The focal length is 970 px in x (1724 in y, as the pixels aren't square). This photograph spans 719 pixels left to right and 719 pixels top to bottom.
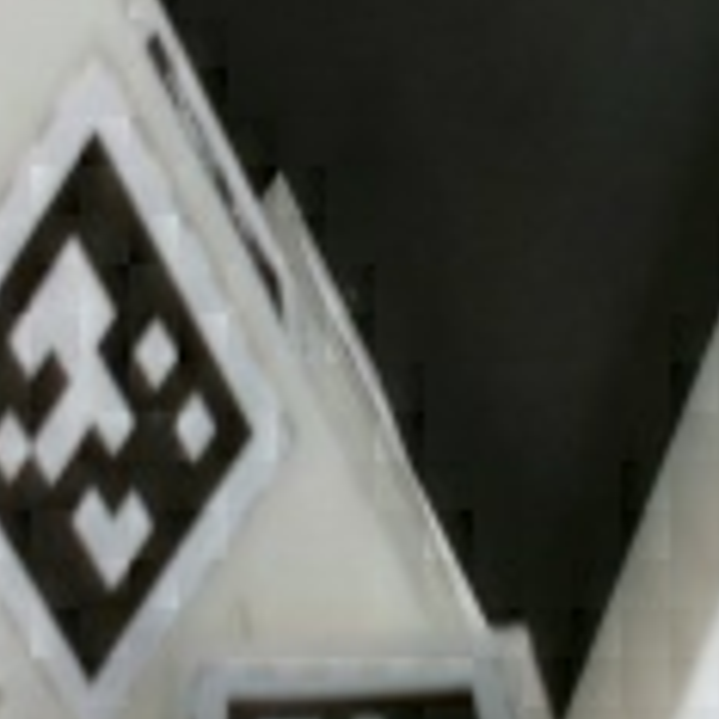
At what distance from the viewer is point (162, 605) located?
0.317 feet

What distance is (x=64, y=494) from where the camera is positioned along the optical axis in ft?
0.31

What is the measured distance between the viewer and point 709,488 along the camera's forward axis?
0.18m

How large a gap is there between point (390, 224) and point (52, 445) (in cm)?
9.9

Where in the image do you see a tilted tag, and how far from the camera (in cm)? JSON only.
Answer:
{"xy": [95, 390], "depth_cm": 9.3}

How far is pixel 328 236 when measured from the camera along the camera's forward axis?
0.597ft

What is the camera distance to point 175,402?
0.308ft

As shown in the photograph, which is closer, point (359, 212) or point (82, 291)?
point (82, 291)

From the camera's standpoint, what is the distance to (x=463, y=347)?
0.19 metres

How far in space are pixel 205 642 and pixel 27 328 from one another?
0.98 inches

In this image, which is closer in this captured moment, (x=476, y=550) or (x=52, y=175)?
(x=52, y=175)

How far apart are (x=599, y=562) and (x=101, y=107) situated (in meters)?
0.14

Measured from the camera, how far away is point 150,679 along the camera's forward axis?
0.320ft

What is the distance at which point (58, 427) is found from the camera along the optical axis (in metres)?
0.09

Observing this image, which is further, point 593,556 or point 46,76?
point 593,556

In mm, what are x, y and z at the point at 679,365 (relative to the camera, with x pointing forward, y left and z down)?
(196, -62, 1)

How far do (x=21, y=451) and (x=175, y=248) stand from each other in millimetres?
19

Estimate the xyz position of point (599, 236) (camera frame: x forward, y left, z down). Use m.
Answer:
(0.190, -0.045, -0.013)
